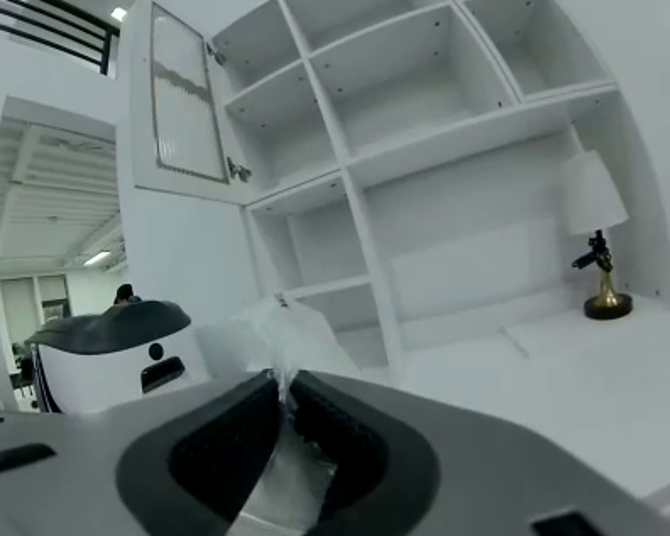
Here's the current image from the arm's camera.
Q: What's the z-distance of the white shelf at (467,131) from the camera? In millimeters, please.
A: Approximately 501 mm.
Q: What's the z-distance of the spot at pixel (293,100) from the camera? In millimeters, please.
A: Approximately 712 mm.
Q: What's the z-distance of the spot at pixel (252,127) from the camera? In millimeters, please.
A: Approximately 783 mm.
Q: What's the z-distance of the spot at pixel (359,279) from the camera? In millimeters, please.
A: Approximately 577 mm.
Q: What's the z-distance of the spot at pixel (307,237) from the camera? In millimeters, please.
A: Approximately 858 mm.
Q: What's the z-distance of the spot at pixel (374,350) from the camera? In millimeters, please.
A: Approximately 761 mm.
